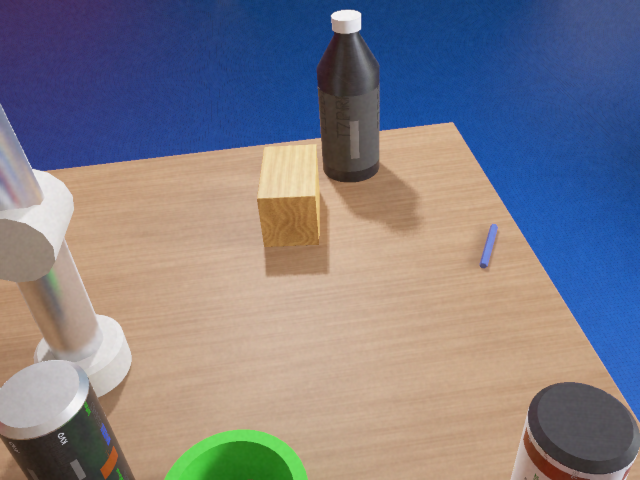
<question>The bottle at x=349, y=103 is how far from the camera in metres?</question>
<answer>It's roughly 0.66 m from the lens.</answer>
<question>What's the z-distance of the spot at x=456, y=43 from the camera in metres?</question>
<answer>The spot at x=456, y=43 sits about 2.57 m away.</answer>
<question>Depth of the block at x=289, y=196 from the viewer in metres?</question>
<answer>0.60 m, roughly.</answer>
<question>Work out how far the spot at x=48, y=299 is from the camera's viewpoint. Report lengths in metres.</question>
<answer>0.45 m from the camera.</answer>
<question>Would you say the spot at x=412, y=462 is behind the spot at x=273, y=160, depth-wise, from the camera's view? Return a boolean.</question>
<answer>false</answer>
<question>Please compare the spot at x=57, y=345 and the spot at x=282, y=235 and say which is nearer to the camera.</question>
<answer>The nearer one is the spot at x=57, y=345.</answer>
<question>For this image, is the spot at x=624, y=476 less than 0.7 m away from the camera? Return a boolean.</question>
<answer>true</answer>
